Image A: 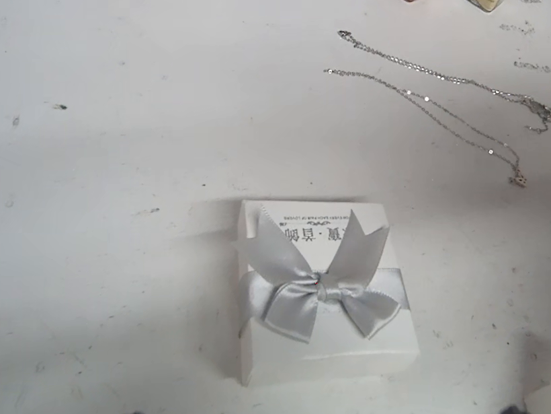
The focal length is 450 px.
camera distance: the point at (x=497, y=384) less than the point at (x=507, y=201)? Yes
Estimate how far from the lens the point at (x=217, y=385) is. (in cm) 21.3cm
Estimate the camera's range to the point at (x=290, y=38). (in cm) 34.8cm
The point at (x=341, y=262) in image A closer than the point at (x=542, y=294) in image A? Yes
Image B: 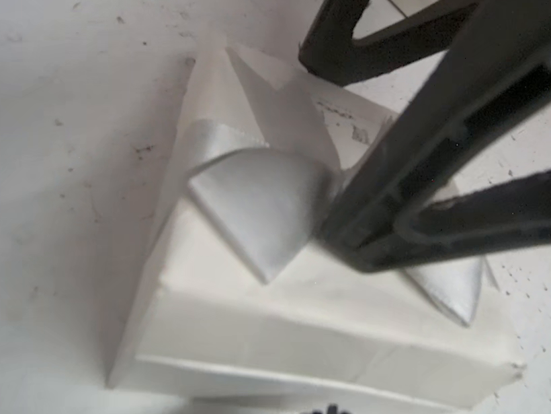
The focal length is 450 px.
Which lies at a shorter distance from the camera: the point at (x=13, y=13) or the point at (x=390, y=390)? The point at (x=390, y=390)
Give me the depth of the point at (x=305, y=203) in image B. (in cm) 8.4cm
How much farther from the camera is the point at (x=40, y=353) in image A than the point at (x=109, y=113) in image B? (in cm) 7.8cm
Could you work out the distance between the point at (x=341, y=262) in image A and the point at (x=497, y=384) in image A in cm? 10.7cm
